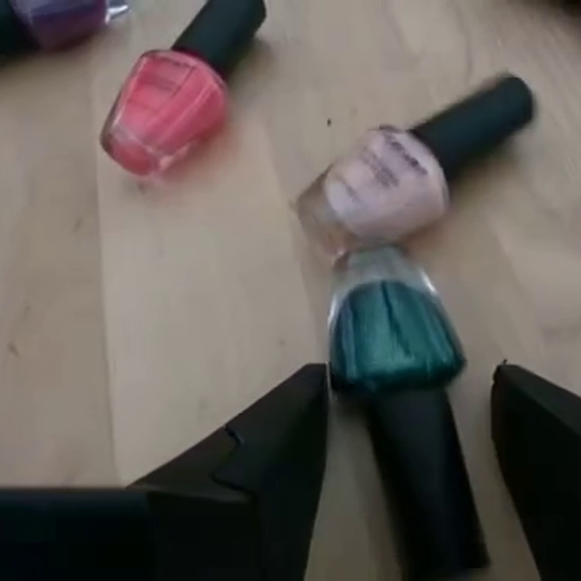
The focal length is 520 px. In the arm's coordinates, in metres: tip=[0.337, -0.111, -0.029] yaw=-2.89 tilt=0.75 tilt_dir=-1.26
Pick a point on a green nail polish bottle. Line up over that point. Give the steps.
Green nail polish bottle: pixel (396, 347)
Going straight down, the gripper lands at: (407, 381)
Gap right in the image ≈ -0.002 m
Gap up in the image ≈ -0.001 m
Image right, in the arm's axes = (cos(yaw), sin(yaw)) = (cos(-2.89), sin(-2.89)) = (-0.969, -0.249)
Image up, in the arm's axes = (-sin(yaw), cos(yaw)) = (0.249, -0.969)
Move = gap right × image right + gap up × image up = -0.002 × (-0.969, -0.249) + (-0.001) × (0.249, -0.969) = (0.002, 0.001) m
Target = tip + move = (0.337, -0.111) + (0.002, 0.001) = (0.339, -0.110) m
Length of the move = √(0.002² + 0.001²) = 0.002 m
Lined up to begin with (within 0.02 m)? 0.002 < 0.02, so yes
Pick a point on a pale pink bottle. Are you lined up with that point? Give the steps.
Pale pink bottle: pixel (386, 178)
Going straight down, the gripper lands at: (407, 381)
Gap right in the image ≈ -0.003 m
Gap up in the image ≈ 0.028 m
Image right, in the arm's axes = (cos(yaw), sin(yaw)) = (cos(-2.89), sin(-2.89)) = (-0.969, -0.249)
Image up, in the arm's axes = (-sin(yaw), cos(yaw)) = (0.249, -0.969)
Move = gap right × image right + gap up × image up = -0.003 × (-0.969, -0.249) + 0.028 × (0.249, -0.969) = (0.010, -0.026) m
Target = tip + move = (0.337, -0.111) + (0.010, -0.026) = (0.347, -0.137) m
Length of the move = √(0.010² + (-0.026)²) = 0.028 m
Lined up (within 0.02 m)? 0.028 ≥ 0.02, so no
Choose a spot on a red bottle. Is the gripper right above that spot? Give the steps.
Red bottle: pixel (165, 110)
Going straight down, the gripper lands at: (407, 381)
Gap right in the image ≈ -0.046 m
Gap up in the image ≈ 0.046 m
Image right, in the arm's axes = (cos(yaw), sin(yaw)) = (cos(-2.89), sin(-2.89)) = (-0.969, -0.249)
Image up, in the arm's axes = (-sin(yaw), cos(yaw)) = (0.249, -0.969)
Move = gap right × image right + gap up × image up = -0.046 × (-0.969, -0.249) + 0.046 × (0.249, -0.969) = (0.056, -0.033) m
Target = tip + move = (0.337, -0.111) + (0.056, -0.033) = (0.393, -0.144) m
Length of the move = √(0.056² + (-0.033)²) = 0.065 m
Lined up (within 0.02 m)? 0.065 ≥ 0.02, so no
